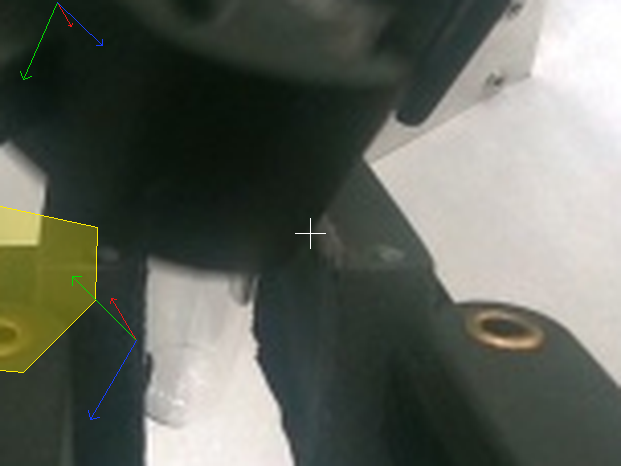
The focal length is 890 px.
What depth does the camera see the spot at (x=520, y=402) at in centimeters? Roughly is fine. 7
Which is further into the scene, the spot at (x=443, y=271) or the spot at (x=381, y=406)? spot at (x=443, y=271)
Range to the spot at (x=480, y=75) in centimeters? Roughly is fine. 28
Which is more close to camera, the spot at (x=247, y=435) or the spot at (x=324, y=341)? spot at (x=324, y=341)
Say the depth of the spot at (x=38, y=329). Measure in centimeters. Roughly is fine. 7
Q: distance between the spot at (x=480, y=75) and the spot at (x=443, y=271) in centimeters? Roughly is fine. 6
